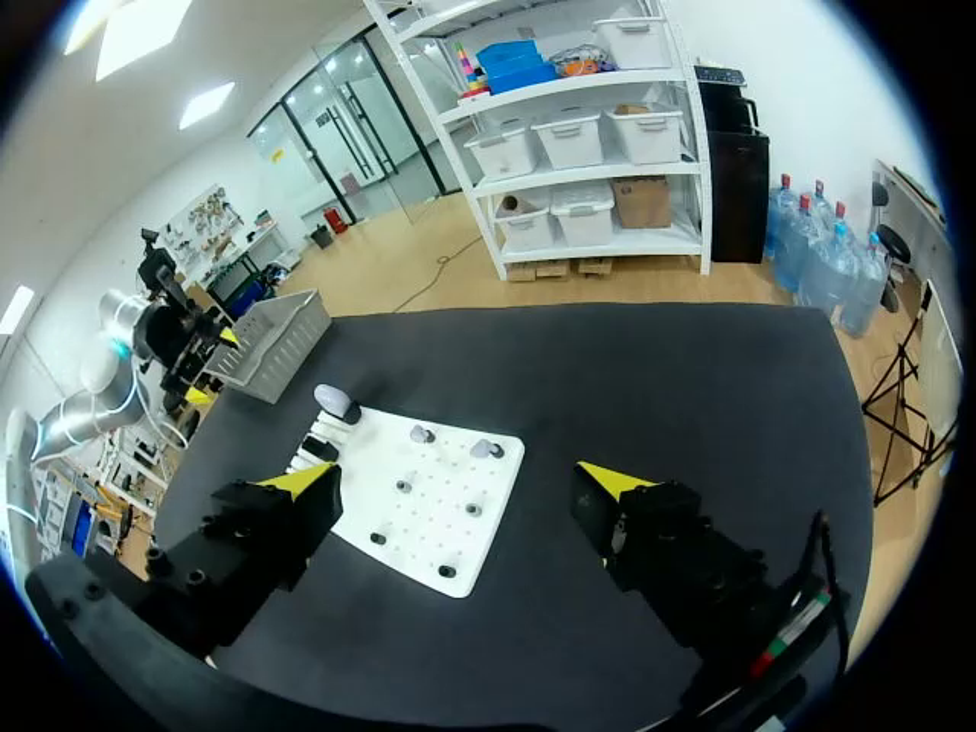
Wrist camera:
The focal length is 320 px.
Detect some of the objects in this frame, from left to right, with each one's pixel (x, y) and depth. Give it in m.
gray plastic basket: [275, 337]; 0.506 m
white pegboard: [424, 500]; 0.284 m
white plastic bin: [507, 150]; 1.251 m
white plastic bin: [534, 229]; 1.532 m
white plastic bin: [569, 138]; 1.088 m
white plastic bin: [583, 211]; 1.337 m
cardboard box: [586, 266]; 1.567 m
white metal shelf: [616, 165]; 1.092 m
cardboard box: [641, 202]; 1.302 m
white plastic bin: [653, 136]; 0.890 m
white metal shelf: [680, 238]; 1.274 m

